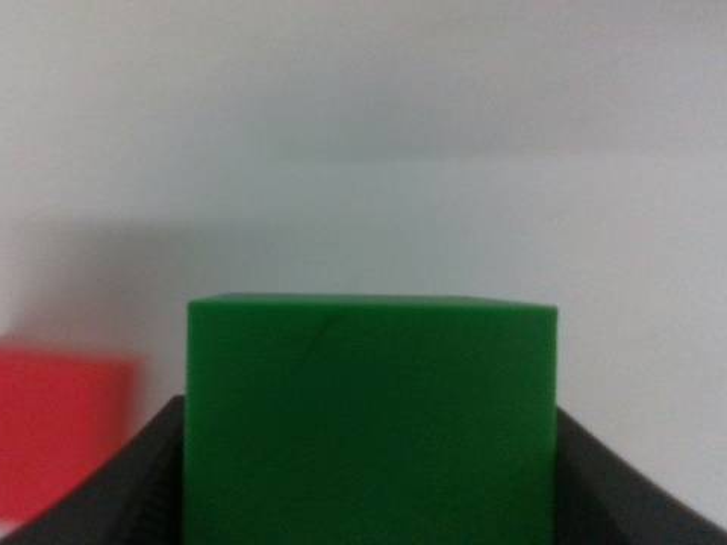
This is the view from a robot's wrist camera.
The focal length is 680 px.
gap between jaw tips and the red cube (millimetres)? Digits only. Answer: 114
